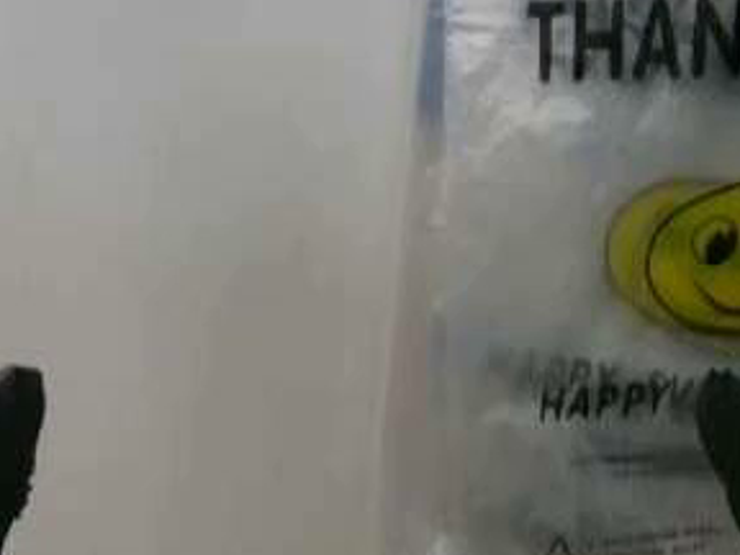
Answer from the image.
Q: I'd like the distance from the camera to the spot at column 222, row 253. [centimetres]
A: 46.9
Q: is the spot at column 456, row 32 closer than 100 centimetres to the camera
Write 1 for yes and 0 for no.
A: 1
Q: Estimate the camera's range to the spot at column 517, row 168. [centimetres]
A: 44.7
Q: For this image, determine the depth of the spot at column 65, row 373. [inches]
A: 18.7
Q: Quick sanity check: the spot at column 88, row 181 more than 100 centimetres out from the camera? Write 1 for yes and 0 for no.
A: 0
